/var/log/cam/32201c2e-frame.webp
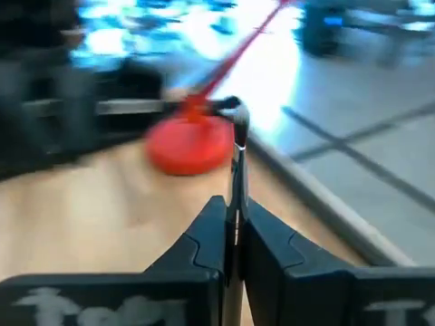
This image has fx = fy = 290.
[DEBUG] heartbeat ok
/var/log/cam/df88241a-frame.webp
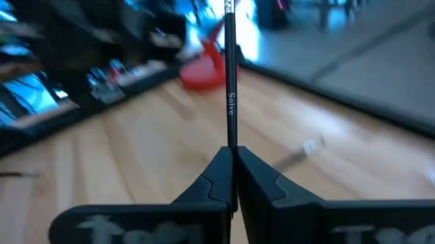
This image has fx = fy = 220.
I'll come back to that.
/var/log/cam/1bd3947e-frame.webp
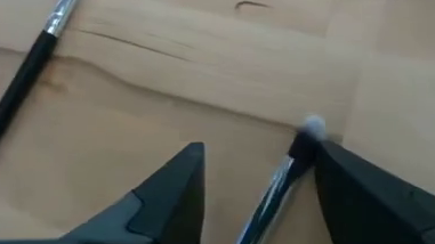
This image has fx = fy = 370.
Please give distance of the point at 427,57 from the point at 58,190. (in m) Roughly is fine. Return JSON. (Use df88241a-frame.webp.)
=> {"estimate_m": 2.7}
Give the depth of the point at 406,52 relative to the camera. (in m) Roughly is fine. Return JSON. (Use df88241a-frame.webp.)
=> {"estimate_m": 2.0}
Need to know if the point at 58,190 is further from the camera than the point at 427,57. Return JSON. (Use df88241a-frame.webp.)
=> {"estimate": false}
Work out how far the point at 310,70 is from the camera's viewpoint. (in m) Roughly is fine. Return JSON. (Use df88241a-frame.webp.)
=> {"estimate_m": 2.2}
